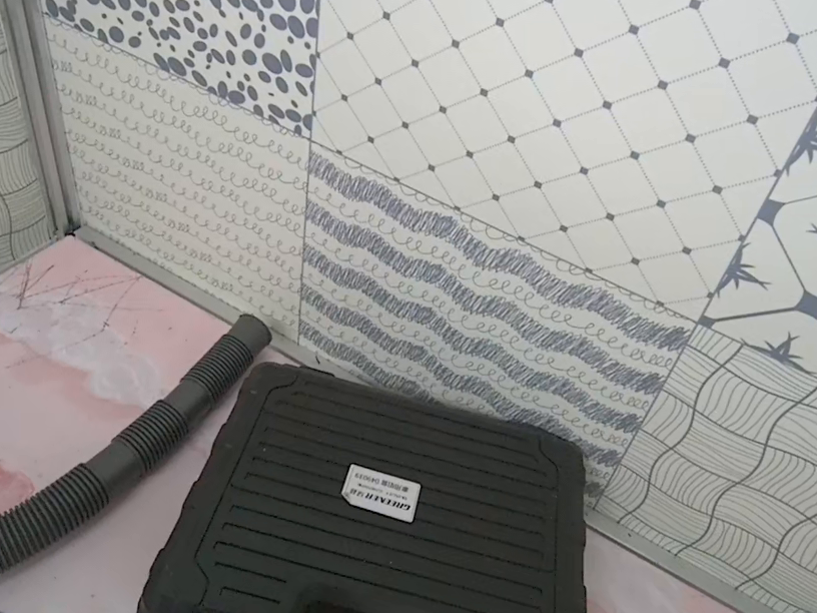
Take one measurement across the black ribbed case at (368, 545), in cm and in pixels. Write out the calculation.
Actual size ≈ 36.1 cm
Edge pixels: (187, 497), (584, 602)
Size in the image = √((584 − 187)² + (602 − 497)²) = 411 px
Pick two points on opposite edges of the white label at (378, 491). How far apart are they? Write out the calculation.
Actual size ≈ 7.0 cm
Edge pixels: (344, 482), (416, 503)
Size in the image = √((416 − 344)² + (503 − 482)²) = 75 px
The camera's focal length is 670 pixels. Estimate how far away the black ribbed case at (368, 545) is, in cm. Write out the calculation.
Depth = focal length × actual size ÷ size in the image = 670 × 36.1 ÷ 411 = 58.8 cm
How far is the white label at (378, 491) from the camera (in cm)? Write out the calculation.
Depth = focal length × actual size ÷ size in the image = 670 × 7.0 ÷ 75 = 62.5 cm
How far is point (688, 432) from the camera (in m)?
0.66
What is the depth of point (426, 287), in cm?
72.1
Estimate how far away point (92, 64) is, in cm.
78.9
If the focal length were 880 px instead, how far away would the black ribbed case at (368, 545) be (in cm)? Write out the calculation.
Depth = focal length × actual size ÷ size in the image = 880 × 36.1 ÷ 411 = 77.3 cm
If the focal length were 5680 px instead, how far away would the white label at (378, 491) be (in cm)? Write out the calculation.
Depth = focal length × actual size ÷ size in the image = 5680 × 7.0 ÷ 75 = 530.1 cm
